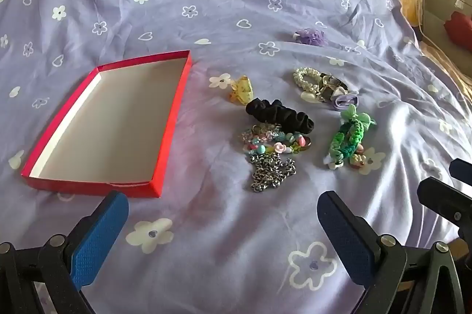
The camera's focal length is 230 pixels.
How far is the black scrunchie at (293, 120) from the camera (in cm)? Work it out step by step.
Physical span ≈ 8.6 cm
Edge pixels: (249, 102), (313, 129)
Span in the image = √((313 − 249)² + (129 − 102)²) = 69 px
Depth = focal length × physical span ÷ span in the image = 230 × 8.6 ÷ 69 = 28.7 cm
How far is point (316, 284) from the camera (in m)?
0.131
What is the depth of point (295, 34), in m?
0.521
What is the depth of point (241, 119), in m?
0.301
